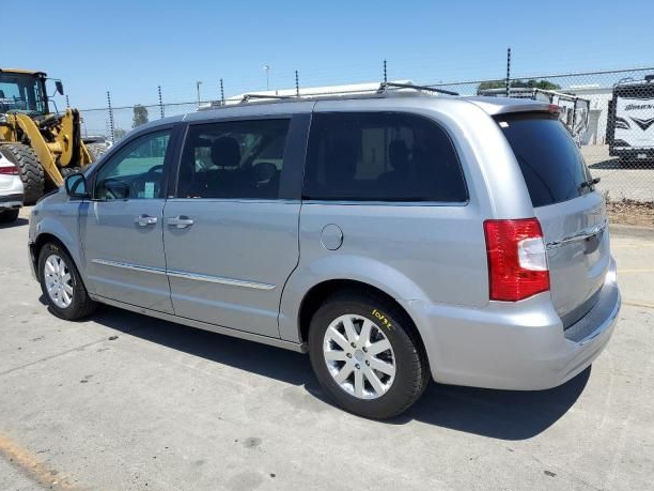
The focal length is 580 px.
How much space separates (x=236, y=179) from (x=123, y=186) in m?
1.28

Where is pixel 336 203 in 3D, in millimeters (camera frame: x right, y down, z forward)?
(52, -240, 3345)

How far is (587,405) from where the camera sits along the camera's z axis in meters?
3.53

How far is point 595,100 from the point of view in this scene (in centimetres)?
3572

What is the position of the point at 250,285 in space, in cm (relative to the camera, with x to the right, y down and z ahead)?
(-49, 26, 375)

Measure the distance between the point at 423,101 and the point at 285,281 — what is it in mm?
1334

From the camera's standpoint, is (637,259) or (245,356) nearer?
(245,356)

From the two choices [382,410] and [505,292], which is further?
[382,410]

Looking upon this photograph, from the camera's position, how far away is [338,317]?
3406 mm

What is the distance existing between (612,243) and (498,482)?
605 centimetres

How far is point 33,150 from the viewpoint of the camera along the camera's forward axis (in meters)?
13.9

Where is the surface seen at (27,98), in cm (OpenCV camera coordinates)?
(-797, -389, 1545)

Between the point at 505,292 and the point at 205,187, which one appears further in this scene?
the point at 205,187

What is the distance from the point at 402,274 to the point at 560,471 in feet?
4.10

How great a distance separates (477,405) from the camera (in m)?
3.61

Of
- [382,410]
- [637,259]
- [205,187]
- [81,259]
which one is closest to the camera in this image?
[382,410]

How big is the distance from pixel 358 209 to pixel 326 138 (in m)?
0.53

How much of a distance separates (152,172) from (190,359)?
1.47 metres

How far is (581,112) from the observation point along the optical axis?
27.6m

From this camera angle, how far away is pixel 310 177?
3495 millimetres

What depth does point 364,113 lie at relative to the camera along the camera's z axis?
10.9 feet

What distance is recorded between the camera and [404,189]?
3127 millimetres

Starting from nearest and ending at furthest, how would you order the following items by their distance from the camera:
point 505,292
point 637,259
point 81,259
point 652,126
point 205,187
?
point 505,292, point 205,187, point 81,259, point 637,259, point 652,126
